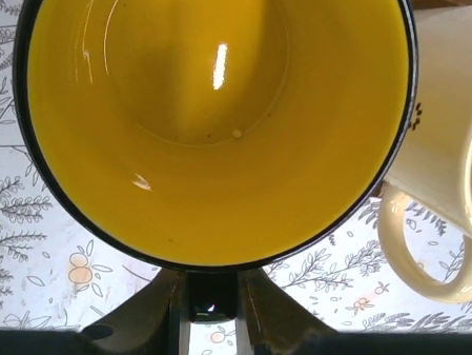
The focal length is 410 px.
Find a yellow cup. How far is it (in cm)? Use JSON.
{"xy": [214, 94], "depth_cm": 14.6}
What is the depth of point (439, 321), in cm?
28.2
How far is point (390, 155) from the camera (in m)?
0.098
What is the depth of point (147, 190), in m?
0.123
